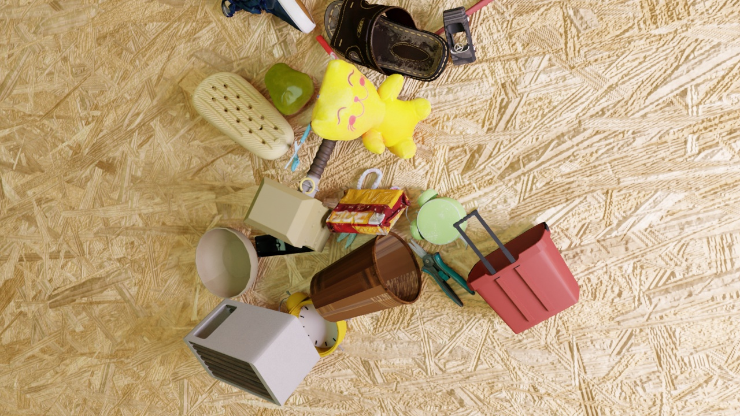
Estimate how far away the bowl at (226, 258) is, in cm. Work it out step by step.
Edge pixels: (226, 227), (226, 298)
Real size parallel to the image plane ≈ 15.0 cm
Size in pixels = 298 − 227 = 71 px
Focal length ≈ 530 px
Depth = focal length × real size ÷ size in pixels = 530 × 15.0 ÷ 71 = 112.0 cm
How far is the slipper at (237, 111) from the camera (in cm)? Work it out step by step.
Edge pixels: (202, 81), (288, 150)
Real size parallel to the image plane ≈ 21.8 cm
Size in pixels = √((288 − 202)² + (150 − 81)²) = 110 px
Depth = focal length × real size ÷ size in pixels = 530 × 21.8 ÷ 110 = 105.0 cm
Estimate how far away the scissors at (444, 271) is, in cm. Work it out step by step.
Edge pixels: (410, 240), (462, 306)
Real size parallel to the image plane ≈ 14.8 cm
Size in pixels = √((462 − 410)² + (306 − 240)²) = 84 px
Depth = focal length × real size ÷ size in pixels = 530 × 14.8 ÷ 84 = 93.4 cm
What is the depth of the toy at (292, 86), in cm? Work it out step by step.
Edge pixels: (269, 68), (305, 104)
Real size parallel to the image plane ≈ 9.8 cm
Size in pixels = √((305 − 269)² + (104 − 68)²) = 51 px
Depth = focal length × real size ÷ size in pixels = 530 × 9.8 ÷ 51 = 101.8 cm
